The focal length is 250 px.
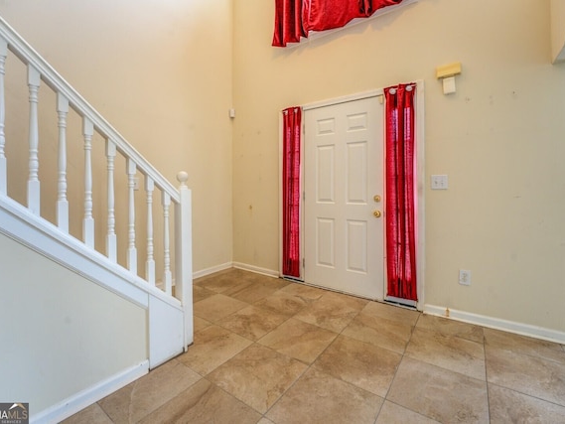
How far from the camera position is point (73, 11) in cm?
221

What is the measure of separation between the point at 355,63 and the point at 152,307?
2.91 meters

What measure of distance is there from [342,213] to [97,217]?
2447 millimetres

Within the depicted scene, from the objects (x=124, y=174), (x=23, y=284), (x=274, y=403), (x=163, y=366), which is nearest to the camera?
(x=23, y=284)

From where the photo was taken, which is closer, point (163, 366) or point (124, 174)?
point (163, 366)

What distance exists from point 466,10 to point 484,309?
2.53m

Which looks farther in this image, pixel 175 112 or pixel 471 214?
pixel 175 112

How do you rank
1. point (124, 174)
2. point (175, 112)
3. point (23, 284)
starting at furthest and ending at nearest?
1. point (175, 112)
2. point (124, 174)
3. point (23, 284)

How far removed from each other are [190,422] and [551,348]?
2.47m

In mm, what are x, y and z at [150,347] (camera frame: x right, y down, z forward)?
(-829, 848, 1594)

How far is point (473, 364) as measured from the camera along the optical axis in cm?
165

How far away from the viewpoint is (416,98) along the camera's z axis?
7.68ft

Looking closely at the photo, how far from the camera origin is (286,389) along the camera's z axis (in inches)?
57.1

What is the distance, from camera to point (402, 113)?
237 centimetres

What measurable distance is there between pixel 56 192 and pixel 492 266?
3747 mm

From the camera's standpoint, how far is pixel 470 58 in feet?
6.99

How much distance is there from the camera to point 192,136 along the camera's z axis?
3.19 metres

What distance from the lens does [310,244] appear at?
3062 mm

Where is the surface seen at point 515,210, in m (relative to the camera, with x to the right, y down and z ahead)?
(1.87, -0.02, 2.02)

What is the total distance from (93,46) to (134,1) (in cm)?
72

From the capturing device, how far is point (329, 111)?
2.85m

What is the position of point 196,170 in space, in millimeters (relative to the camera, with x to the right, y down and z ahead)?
(-1105, -538, 3249)

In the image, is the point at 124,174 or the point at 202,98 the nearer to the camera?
the point at 124,174
